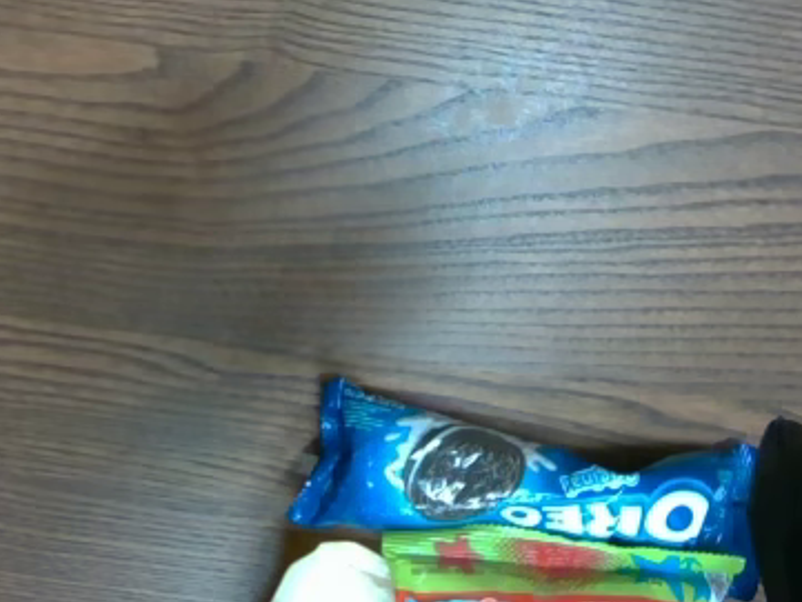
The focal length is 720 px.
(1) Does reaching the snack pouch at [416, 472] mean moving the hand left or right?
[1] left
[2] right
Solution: [2] right
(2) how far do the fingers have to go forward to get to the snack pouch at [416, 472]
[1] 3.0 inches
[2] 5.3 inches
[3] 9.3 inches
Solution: [2] 5.3 inches
